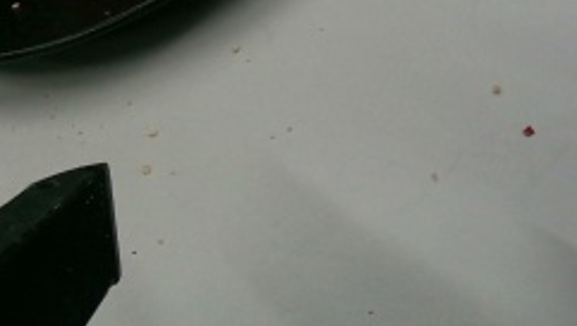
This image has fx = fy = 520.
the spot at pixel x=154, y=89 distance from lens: 6.9 in
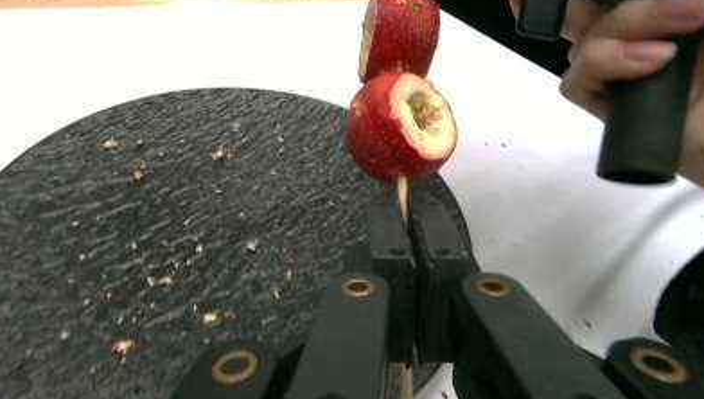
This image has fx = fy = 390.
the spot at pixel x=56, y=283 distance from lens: 5.7 in
